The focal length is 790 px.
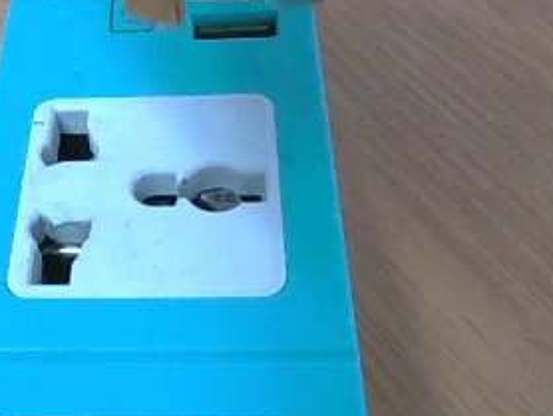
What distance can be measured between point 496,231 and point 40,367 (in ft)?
0.280

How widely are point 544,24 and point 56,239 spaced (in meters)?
0.119

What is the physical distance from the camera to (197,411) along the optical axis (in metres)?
0.082

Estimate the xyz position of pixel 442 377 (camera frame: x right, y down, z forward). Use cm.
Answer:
(2.5, 2.6, 12.2)

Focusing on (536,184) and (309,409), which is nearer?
(309,409)

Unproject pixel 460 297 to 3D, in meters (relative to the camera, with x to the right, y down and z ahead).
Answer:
(0.029, 0.015, 0.131)

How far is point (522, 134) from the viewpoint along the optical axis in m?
0.155

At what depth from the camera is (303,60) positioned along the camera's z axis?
117 millimetres

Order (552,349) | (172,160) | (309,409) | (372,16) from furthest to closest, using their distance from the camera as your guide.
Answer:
(372,16) → (552,349) → (172,160) → (309,409)

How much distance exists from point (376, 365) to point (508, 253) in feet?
0.103

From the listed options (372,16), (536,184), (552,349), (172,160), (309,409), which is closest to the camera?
(309,409)

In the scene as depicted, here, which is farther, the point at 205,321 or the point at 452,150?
the point at 452,150

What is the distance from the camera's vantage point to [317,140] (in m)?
0.108

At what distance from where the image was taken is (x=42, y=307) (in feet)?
0.290

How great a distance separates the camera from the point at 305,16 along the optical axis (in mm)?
124

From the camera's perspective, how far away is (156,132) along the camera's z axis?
4.19 inches

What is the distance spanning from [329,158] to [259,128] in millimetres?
10

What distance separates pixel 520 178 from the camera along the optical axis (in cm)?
14.8

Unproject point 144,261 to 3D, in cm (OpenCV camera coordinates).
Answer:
(-1.6, 0.6, 9.3)

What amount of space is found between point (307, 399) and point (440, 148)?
0.258 feet

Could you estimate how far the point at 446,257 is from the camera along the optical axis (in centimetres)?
13.6

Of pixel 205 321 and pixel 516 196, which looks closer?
pixel 205 321
